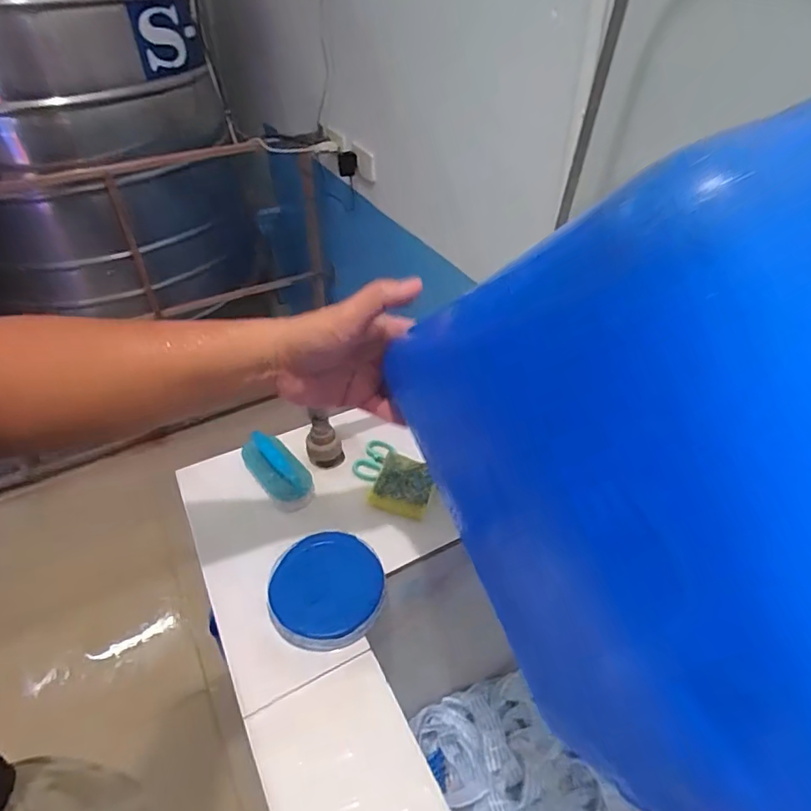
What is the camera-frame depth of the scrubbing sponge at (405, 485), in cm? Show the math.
Opposite edges: (413, 459), (392, 515)
Real size across the view ≈ 7.4 cm
Size in pixels = √((413 - 392)² + (515 - 459)²) = 60 px
Focal length ≈ 530 px
Distance = focal length × real size / size in pixels = 530 × 7.4 / 60 = 65.4 cm
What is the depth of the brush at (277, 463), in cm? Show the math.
Opposite edges: (250, 435), (309, 497)
Real size across the view ≈ 10.9 cm
Size in pixels = √((309 - 250)² + (497 - 435)²) = 86 px
Distance = focal length × real size / size in pixels = 530 × 10.9 / 86 = 67.2 cm
